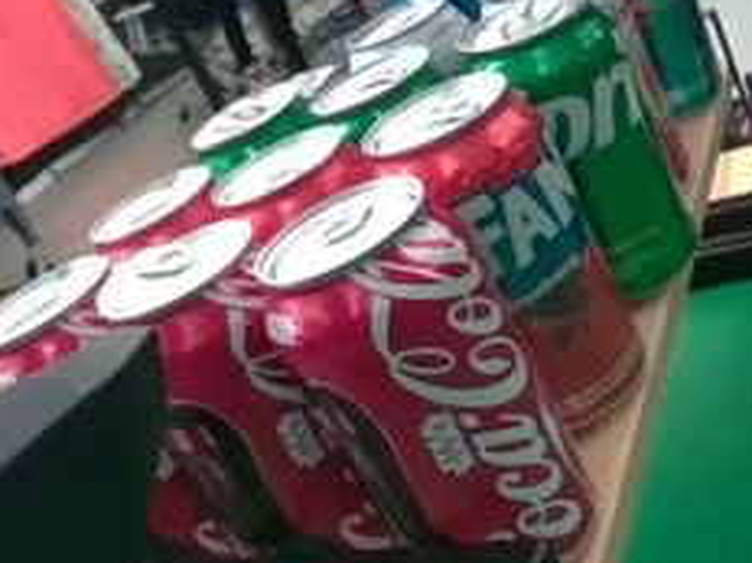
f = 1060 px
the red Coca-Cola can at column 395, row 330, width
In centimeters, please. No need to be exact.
Something like 6 centimeters.

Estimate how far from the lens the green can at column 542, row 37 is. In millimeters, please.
It's 385 millimeters away.

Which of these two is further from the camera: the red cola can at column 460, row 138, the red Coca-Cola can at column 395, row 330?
The red cola can is further.

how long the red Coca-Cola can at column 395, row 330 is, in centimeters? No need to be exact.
Somewhere around 11 centimeters.

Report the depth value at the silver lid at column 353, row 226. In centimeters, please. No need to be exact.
It's roughly 30 centimeters from the lens.

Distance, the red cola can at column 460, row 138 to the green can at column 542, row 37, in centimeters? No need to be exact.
I get 7 centimeters.

